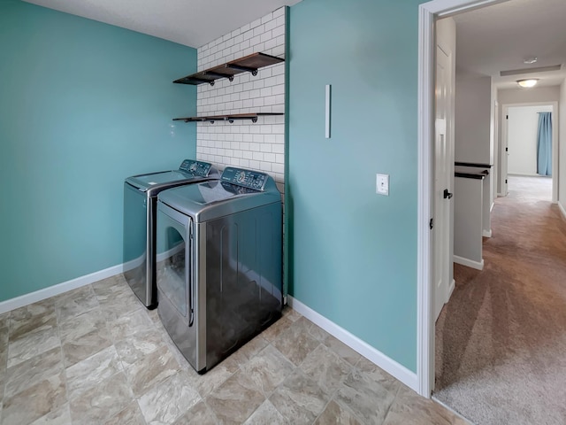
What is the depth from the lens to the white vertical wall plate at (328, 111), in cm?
188.8
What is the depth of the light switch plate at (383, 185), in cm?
164.1
